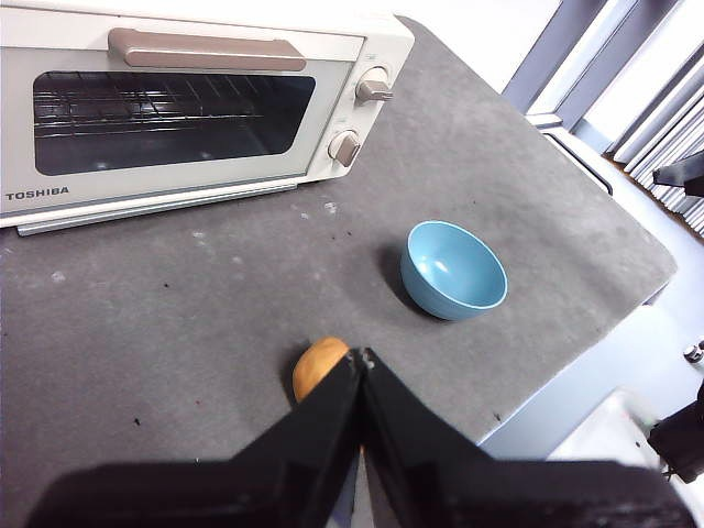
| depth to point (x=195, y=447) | 353 mm |
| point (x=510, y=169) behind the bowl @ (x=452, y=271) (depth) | 274 mm |
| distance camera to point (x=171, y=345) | 394 mm |
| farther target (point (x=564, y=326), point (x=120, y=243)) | point (x=564, y=326) |
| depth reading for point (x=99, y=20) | 298 mm |
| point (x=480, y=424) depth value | 471 mm |
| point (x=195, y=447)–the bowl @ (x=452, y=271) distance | 337 mm |
